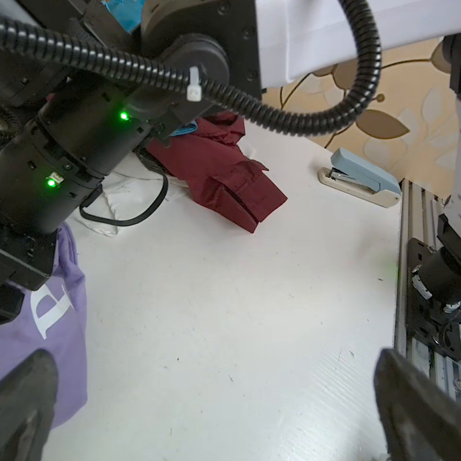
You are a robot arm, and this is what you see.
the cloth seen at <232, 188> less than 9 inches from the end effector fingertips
no

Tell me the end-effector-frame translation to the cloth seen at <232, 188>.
1.1 inches right, then 4.8 inches down, then 13.5 inches forward

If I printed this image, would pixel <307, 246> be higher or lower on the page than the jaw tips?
higher

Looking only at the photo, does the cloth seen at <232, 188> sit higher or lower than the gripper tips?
higher

